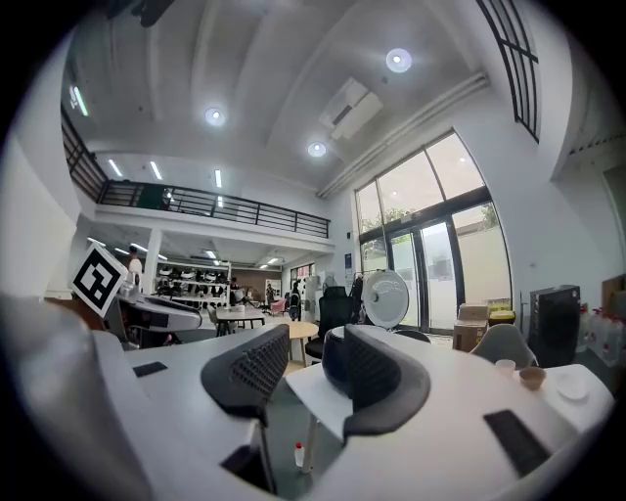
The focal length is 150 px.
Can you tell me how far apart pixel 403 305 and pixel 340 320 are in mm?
1609

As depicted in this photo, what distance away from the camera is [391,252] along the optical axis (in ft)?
13.40

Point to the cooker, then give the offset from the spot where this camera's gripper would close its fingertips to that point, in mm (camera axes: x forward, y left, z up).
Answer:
(336,357), offset (381, -88, -325)

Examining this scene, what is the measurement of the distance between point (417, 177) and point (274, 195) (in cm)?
503.5

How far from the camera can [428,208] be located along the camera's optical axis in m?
3.12

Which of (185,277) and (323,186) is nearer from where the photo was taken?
(185,277)

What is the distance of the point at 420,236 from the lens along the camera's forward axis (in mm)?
3351

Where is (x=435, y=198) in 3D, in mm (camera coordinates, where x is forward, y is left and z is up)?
(3001, -3040, 1458)

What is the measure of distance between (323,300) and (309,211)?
4767 millimetres

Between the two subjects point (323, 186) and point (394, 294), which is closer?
point (394, 294)

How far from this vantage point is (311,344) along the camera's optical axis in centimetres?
181.1

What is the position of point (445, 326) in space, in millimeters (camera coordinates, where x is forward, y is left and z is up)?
(2492, -2910, -1571)

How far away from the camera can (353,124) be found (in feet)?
11.40

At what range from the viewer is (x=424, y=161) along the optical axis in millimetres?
3210

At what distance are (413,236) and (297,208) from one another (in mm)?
4369

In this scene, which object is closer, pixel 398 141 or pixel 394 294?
pixel 394 294

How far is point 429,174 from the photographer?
10.212 feet

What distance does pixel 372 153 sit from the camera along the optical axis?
13.212 ft
